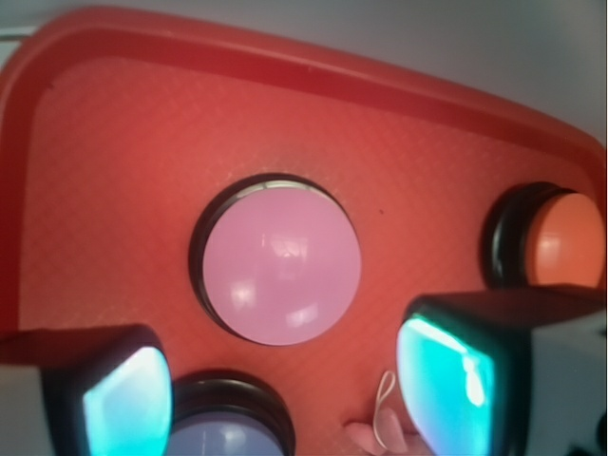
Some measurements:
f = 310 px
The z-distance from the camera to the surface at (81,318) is 15 centimeters.
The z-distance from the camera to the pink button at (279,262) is 14 centimeters.
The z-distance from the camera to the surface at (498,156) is 19 centimeters.
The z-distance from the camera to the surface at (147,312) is 16 centimeters.
